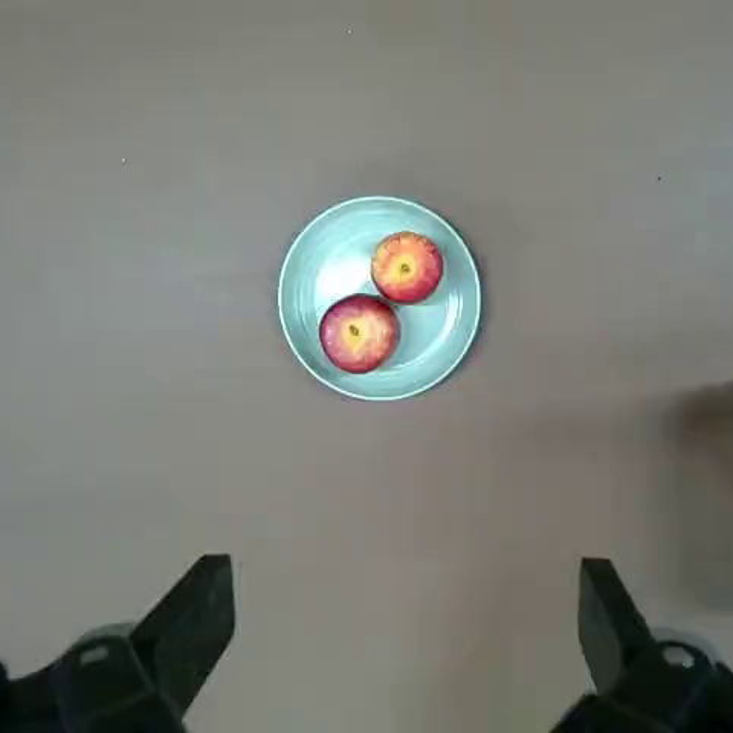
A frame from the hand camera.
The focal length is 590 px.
Operator: Would it be wrong to call the red apple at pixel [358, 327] the larger one compared with the green plate at pixel [327, 260]?
[a] no
[b] yes
Robot: b
Operator: When grasped by the same hand, would the red apple stick out less far from the fingers than the green plate at pixel [327, 260]?
[a] yes
[b] no
Robot: a
